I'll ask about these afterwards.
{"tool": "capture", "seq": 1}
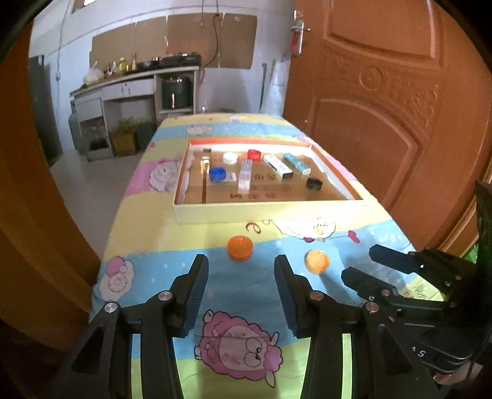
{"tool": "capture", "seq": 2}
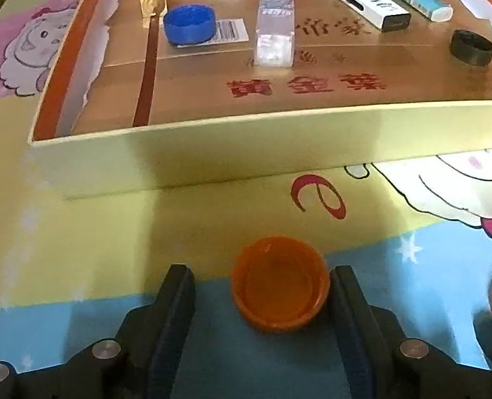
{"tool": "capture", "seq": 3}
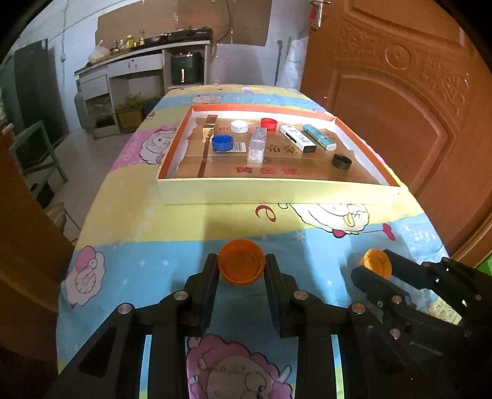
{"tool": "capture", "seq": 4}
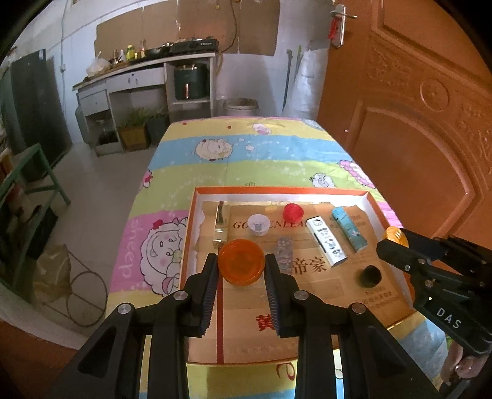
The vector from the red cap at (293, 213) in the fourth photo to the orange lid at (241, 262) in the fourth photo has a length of 17 cm.
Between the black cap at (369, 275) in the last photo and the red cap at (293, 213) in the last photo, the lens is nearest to the black cap.
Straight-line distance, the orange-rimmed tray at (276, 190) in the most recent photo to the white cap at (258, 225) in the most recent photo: 6 cm.
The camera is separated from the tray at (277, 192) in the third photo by 18 cm.
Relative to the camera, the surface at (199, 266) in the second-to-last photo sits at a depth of 15 cm.
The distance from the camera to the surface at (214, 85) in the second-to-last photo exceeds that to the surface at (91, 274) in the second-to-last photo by 45 cm.
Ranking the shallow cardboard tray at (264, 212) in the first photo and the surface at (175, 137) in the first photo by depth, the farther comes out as the surface at (175, 137) in the first photo.
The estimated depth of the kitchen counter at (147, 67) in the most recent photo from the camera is 92 cm.
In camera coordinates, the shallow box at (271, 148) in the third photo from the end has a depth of 14 cm.
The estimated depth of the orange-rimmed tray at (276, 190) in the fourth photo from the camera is 28 cm.
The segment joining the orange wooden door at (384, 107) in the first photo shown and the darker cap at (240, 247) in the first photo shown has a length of 62 cm.
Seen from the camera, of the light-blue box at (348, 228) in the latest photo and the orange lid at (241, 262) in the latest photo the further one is the light-blue box.
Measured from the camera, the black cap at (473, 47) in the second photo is 20 cm away.
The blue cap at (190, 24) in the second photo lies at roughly 20 cm from the camera.
